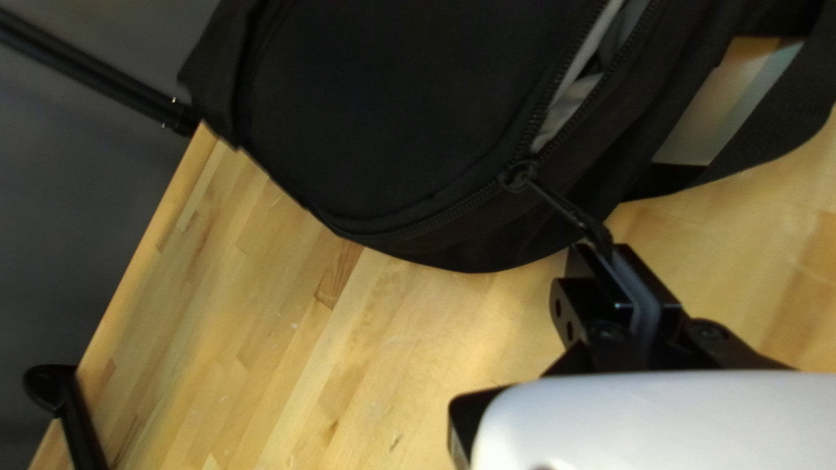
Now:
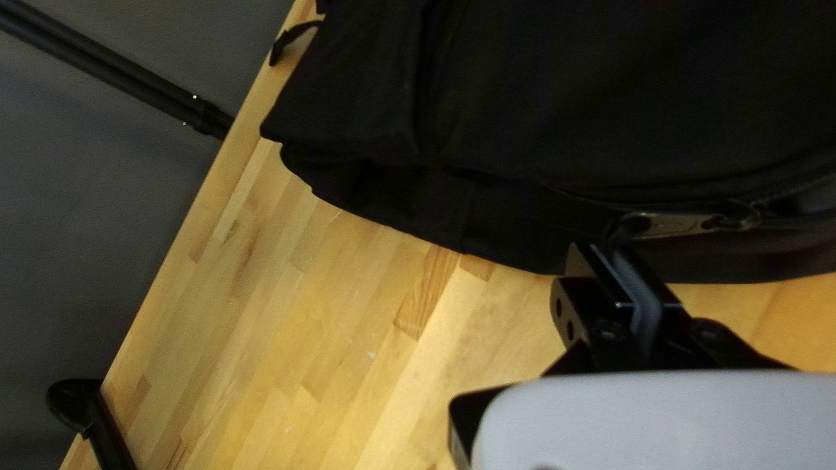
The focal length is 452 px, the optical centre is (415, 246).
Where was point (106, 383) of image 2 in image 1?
[80, 368]
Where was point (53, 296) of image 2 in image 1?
[37, 288]
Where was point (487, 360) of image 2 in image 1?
[386, 323]
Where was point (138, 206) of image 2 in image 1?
[119, 204]
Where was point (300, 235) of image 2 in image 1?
[246, 220]
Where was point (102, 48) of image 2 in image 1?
[82, 56]
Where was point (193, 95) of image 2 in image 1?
[172, 99]
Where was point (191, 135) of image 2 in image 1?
[170, 137]
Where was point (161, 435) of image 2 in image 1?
[121, 412]
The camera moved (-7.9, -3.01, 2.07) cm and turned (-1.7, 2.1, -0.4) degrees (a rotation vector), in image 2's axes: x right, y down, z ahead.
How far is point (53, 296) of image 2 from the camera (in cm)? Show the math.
Match in image 1: (37, 288)
Lens distortion: small
With the camera's turn undone = (37, 288) rotated by (1.7, -2.1, 0.4) degrees = (9, 273)
Shift in x = 9 - 53 = -44 px
Pixels from centre = 9 - 415 = -406 px
Depth = (focal length * move right - pixels from centre * move ahead) / shift = (452 * (-7.9) - (-406) * 2.07) / (-44) = (-3570.8 - (-840.42)) / (-44) = -2730.38 / (-44) = 62.1 cm
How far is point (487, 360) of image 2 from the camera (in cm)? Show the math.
Match in image 1: (386, 323)
Lens distortion: small
With the camera's turn undone = (386, 323) rotated by (1.7, -2.1, 0.4) degrees = (369, 309)
Shift in x = 369 - 487 = -118 px
Pixels from centre = 369 - 415 = -46 px
Depth = (focal length * move right - pixels from centre * move ahead) / shift = (452 * (-7.9) - (-46) * 2.07) / (-118) = (-3570.8 - (-95.22)) / (-118) = -3475.58 / (-118) = 29.5 cm
